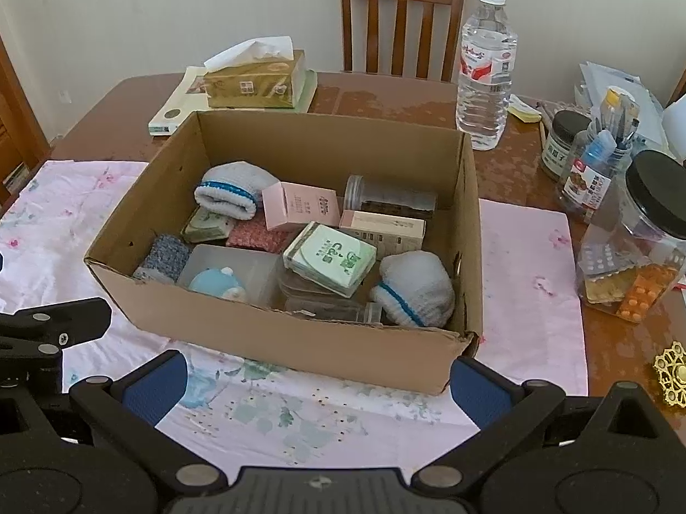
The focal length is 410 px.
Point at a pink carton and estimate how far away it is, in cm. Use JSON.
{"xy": [292, 205], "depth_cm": 36.3}
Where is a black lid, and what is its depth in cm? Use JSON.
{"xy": [663, 188], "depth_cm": 25.5}
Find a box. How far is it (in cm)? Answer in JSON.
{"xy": [295, 146], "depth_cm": 41.9}
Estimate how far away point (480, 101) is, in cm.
46.0
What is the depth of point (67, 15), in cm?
127.6
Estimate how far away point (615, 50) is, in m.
0.961
